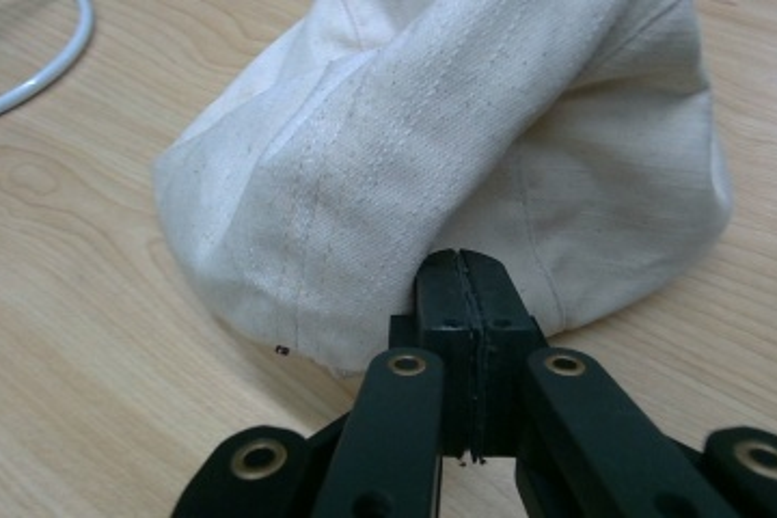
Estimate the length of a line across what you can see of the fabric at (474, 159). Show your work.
Physical span ≈ 17.4 cm
Opposite edges: (162, 219), (711, 114)
Apparent span = √((711 − 162)² + (219 − 114)²) = 559 px
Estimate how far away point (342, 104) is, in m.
0.094
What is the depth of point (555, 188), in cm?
12.3
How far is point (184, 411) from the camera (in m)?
0.145
